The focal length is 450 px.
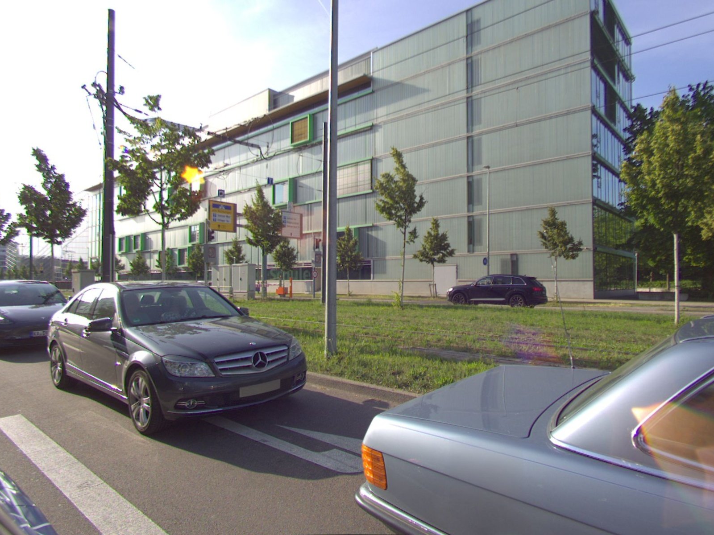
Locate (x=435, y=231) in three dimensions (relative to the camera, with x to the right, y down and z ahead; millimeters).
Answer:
(6474, -2852, 36506)

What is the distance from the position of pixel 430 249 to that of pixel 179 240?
56.1m

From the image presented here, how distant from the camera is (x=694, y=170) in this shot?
1195cm

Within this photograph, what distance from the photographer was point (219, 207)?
35164 millimetres

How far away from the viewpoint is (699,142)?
37.4 feet

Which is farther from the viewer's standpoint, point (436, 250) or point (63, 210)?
point (436, 250)

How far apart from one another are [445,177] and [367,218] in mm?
10150

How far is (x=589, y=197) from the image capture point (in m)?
34.1

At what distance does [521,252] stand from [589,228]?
550 centimetres

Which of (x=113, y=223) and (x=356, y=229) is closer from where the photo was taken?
(x=113, y=223)

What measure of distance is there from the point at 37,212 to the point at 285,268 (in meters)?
31.8

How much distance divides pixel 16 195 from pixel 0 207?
459 inches

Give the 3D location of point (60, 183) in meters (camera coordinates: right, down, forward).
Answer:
(-12.22, -3.38, 18.38)

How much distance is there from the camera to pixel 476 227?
132 feet

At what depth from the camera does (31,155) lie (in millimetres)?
18431

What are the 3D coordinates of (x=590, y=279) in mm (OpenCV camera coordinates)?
(17771, 870, 33881)

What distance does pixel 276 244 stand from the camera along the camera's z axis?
26.2 meters

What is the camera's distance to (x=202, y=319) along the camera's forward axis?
17.0 ft

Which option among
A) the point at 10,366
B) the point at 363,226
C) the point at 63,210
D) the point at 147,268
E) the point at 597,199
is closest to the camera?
the point at 10,366

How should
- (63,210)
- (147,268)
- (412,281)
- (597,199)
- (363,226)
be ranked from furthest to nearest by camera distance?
1. (147,268)
2. (363,226)
3. (412,281)
4. (597,199)
5. (63,210)

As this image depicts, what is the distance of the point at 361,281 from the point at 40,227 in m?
34.3

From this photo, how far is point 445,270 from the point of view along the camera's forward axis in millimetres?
42170

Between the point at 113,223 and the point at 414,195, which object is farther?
the point at 414,195
